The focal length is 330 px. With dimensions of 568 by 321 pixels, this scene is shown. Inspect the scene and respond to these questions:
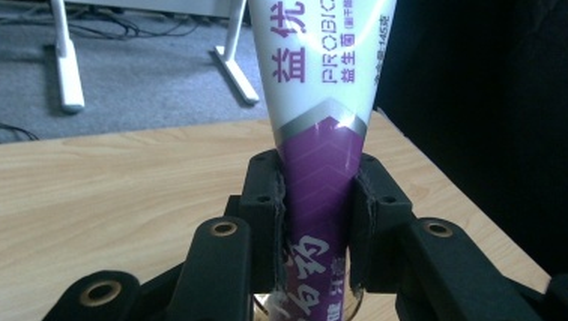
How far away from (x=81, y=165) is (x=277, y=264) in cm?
31.7

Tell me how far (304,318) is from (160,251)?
0.223 metres

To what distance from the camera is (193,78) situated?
5.142 feet

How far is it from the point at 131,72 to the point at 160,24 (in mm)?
553

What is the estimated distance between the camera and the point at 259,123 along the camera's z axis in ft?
1.514

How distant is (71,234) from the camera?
0.270 metres

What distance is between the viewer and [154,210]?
0.311 m

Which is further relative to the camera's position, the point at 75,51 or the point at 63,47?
the point at 75,51

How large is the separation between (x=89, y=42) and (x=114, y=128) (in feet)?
2.046

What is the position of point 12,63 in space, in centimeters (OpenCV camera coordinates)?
(-107.1, -38.3, 127.8)

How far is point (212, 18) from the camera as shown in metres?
2.106

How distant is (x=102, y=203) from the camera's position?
301 mm

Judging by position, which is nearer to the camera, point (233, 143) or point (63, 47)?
point (233, 143)

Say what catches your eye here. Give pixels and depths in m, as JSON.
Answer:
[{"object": "toothpaste tube", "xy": [322, 101], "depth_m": 0.082}]

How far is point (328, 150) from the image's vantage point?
0.085 meters

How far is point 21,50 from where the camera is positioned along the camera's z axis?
135.2 centimetres

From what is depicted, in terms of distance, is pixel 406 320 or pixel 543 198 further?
pixel 543 198

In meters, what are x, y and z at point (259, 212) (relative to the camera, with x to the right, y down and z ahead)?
(-0.006, 0.012, 0.076)
